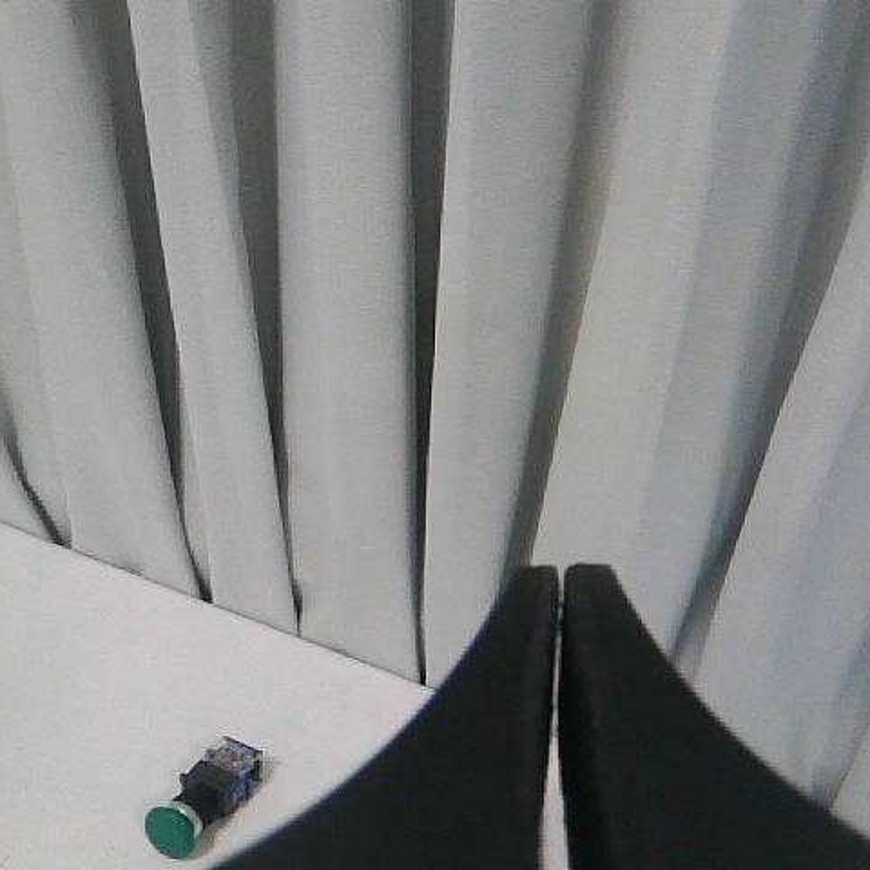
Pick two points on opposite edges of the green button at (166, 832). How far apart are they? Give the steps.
Physical span: about 3.0 cm
Edges: (147, 832), (193, 832)
Span in the image = 193 - 147 = 46 px
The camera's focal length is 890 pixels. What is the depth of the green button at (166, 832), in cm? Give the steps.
Distance from the camera = focal length * physical span / span in the image = 890 * 3.0 / 46 = 58.0 cm
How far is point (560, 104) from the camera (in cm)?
48.2
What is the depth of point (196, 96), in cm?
52.8
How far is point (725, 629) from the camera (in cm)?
58.5
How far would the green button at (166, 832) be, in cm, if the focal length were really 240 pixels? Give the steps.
Distance from the camera = focal length * physical span / span in the image = 240 * 3.0 / 46 = 15.7 cm
